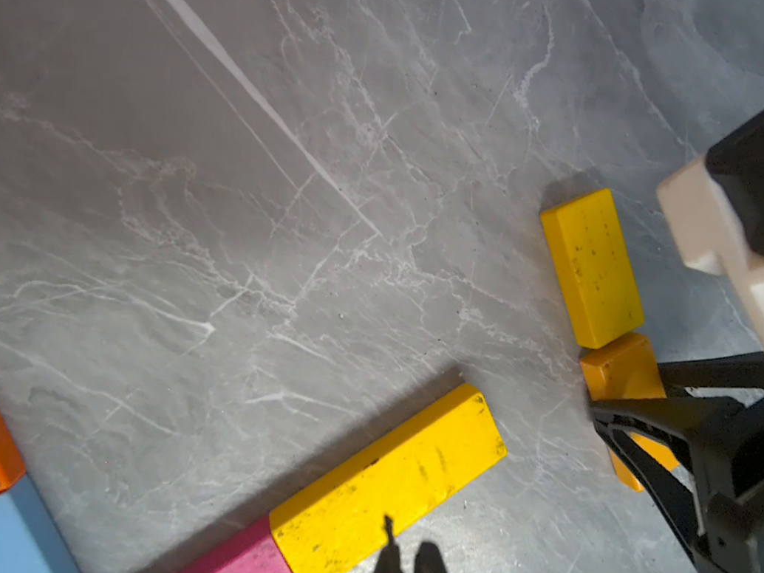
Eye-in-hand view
Before the grasp: does the yellow brick @ column 406, row 474 fit within a 1 centimeter grip aperture? no
What is the maximum extent of the yellow brick @ column 406, row 474? Use cm. 9.0
Camera-to-yellow brick @ column 406, row 474 range? Use cm. 19.1
